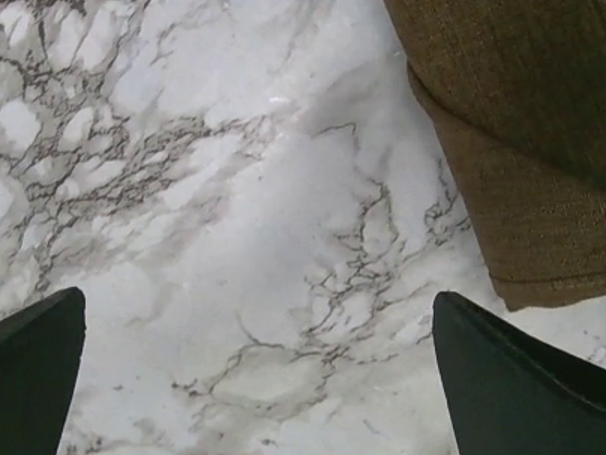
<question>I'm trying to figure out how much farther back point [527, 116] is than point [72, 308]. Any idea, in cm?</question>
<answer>Behind point [72, 308], at a greater camera distance, sits point [527, 116], by 6.0 cm.</answer>
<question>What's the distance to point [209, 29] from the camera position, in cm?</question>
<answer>Looking through the camera, point [209, 29] is about 23.2 cm away.</answer>
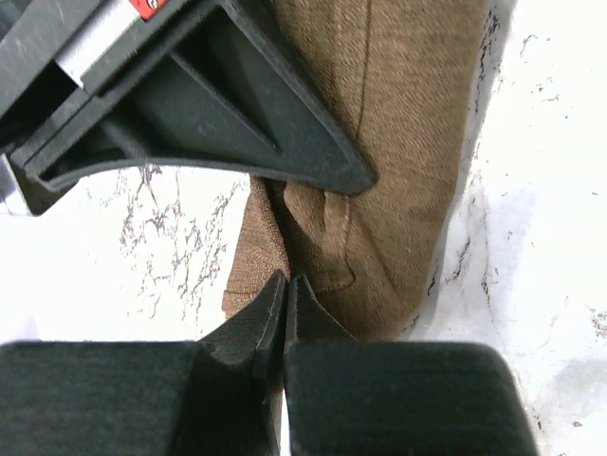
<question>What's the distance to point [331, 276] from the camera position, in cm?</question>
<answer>Looking through the camera, point [331, 276] is about 14.5 cm away.</answer>
